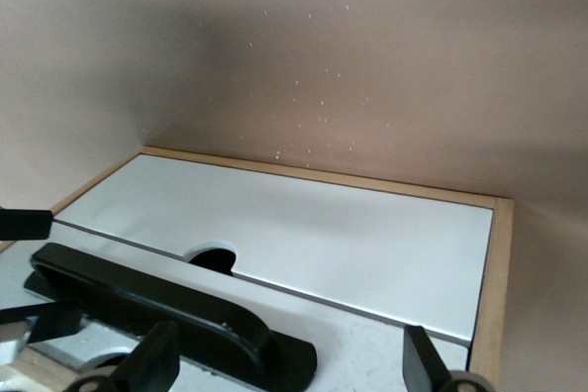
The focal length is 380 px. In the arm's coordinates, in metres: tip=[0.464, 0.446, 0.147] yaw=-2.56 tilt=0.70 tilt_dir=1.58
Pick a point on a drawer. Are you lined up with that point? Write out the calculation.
Drawer: at (392, 256)
Going straight down, the gripper lands at: (388, 157)
Gap right in the image ≈ 0.023 m
Gap up in the image ≈ -0.023 m
Image right, in the arm's axes = (cos(yaw), sin(yaw)) = (cos(-2.56), sin(-2.56)) = (-0.836, -0.549)
Image up, in the arm's axes = (-sin(yaw), cos(yaw)) = (0.549, -0.836)
Move = gap right * image right + gap up * image up = 0.023 * (-0.836, -0.549) + (-0.023) * (0.549, -0.836) = (-0.032, 0.007) m
Goal = tip + move = (0.464, 0.446) + (-0.032, 0.007) = (0.432, 0.453) m
Length of the move = sqrt((-0.032)^2 + 0.007^2) = 0.033 m
Lined up (within 0.02 m)? 0.033 >= 0.02, so no
